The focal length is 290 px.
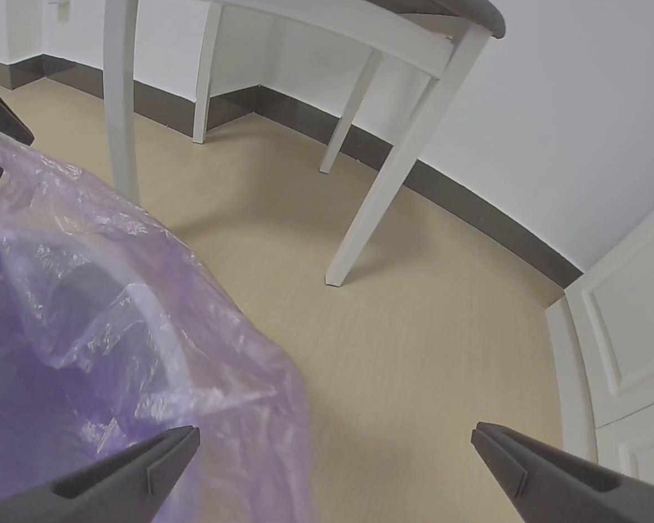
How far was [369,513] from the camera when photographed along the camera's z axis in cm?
27.4

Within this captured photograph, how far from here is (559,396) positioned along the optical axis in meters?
0.503

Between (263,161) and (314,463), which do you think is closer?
(314,463)

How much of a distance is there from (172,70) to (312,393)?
2.452ft

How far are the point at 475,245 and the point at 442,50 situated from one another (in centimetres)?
65.3

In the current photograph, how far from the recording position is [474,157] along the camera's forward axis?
74.3 cm

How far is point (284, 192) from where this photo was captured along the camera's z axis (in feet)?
2.082

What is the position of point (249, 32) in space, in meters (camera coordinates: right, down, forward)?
(-0.198, -0.584, 0.621)

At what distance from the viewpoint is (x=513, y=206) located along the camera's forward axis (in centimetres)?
77.4

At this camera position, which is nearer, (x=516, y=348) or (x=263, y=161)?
(x=516, y=348)

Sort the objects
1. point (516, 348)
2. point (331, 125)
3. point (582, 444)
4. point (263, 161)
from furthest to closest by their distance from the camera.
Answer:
point (331, 125) → point (263, 161) → point (516, 348) → point (582, 444)

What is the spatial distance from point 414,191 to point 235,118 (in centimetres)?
58.1

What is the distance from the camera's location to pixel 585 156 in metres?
0.600

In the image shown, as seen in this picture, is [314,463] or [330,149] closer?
[314,463]

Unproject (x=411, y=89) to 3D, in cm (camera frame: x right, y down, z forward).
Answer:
(22.1, -46.2, 69.7)

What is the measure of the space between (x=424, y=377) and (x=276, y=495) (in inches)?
11.43

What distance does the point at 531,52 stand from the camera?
1.716ft

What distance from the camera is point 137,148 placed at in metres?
0.580

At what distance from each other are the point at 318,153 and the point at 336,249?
380 millimetres

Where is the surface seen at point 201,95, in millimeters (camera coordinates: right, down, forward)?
(-280, -373, 575)

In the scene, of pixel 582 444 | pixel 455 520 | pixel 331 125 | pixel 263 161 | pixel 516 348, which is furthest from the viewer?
pixel 331 125

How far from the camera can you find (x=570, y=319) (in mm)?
586

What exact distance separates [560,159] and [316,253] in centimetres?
71.7
